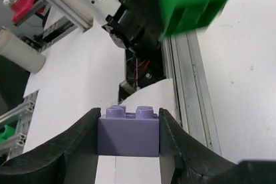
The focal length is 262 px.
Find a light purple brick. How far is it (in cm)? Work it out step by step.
Location: (128, 134)
Edge pixels: (127, 155), (129, 113)
Size in the image = √((129 - 127)² + (155 - 113)²) = 42 px
Physical size ≈ 2.2 cm
Distance from the camera = focal length × physical size / size in the image = 262 × 2.2 / 42 = 13.7 cm
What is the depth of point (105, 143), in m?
0.131
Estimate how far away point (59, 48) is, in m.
0.978
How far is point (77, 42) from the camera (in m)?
0.909
